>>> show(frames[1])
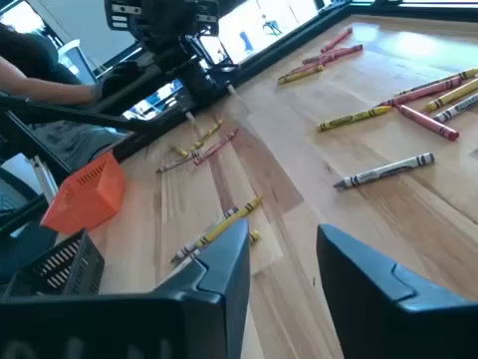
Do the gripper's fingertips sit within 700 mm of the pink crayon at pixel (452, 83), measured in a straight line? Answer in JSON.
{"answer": true}
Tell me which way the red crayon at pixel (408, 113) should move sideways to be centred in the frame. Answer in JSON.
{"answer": "left"}
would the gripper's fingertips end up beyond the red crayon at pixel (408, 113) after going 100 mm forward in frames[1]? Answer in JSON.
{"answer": false}
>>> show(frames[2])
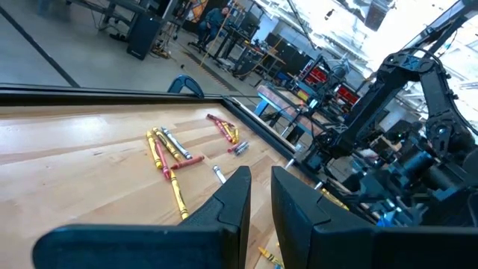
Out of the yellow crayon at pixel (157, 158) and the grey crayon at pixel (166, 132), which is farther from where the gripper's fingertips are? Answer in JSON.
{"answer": "grey crayon"}
